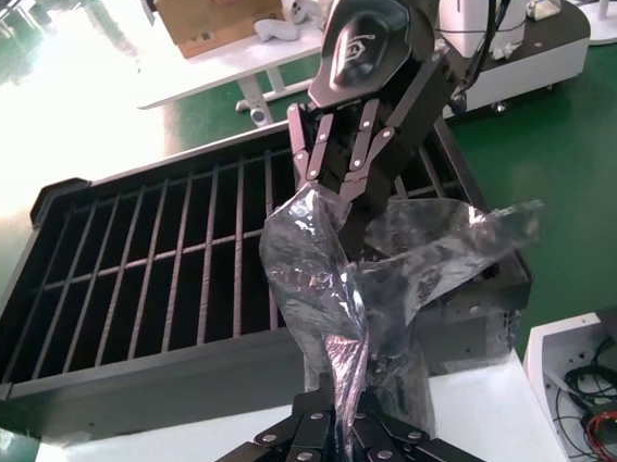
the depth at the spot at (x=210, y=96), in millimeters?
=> 2676
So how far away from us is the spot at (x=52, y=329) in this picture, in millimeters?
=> 490
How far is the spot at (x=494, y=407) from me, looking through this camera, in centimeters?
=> 43.7
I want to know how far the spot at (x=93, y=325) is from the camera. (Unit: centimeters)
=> 49.7
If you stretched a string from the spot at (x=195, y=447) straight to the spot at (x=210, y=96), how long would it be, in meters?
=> 2.494
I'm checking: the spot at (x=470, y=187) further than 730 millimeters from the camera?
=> no
